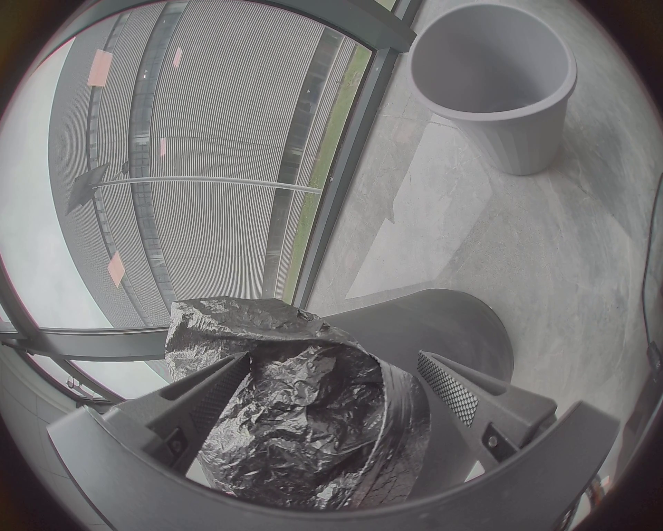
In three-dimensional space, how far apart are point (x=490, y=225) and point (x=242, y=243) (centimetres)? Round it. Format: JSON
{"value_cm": 80}
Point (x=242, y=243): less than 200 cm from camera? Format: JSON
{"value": true}
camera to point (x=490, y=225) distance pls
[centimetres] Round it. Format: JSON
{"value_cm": 29}
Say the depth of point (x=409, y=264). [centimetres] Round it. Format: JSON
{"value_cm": 47}
